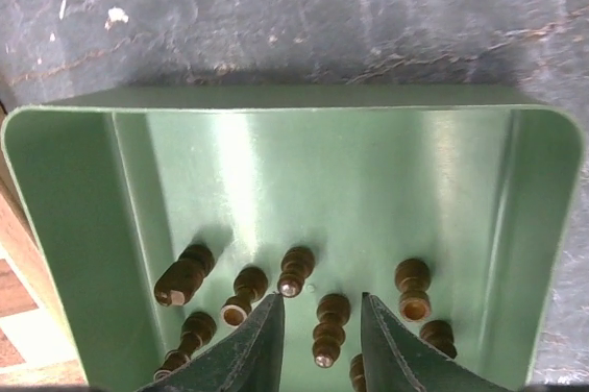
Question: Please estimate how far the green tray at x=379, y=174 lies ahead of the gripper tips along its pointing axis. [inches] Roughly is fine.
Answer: Roughly 3 in.

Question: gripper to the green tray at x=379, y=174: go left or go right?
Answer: Right.

